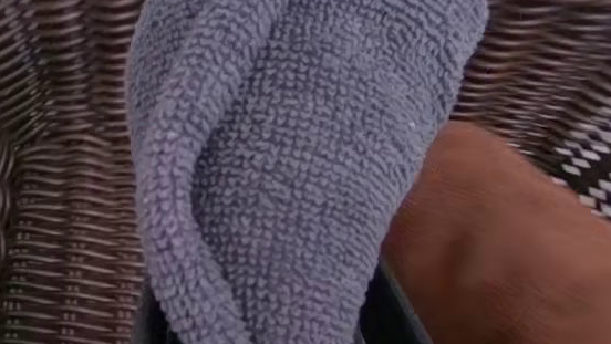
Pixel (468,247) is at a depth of 0.215m.
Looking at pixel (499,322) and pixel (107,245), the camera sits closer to pixel (499,322).
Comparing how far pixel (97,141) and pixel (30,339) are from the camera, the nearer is pixel (30,339).
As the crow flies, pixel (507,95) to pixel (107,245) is 0.173m.
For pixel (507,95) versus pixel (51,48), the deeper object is pixel (507,95).
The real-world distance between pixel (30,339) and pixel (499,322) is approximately 0.165m.
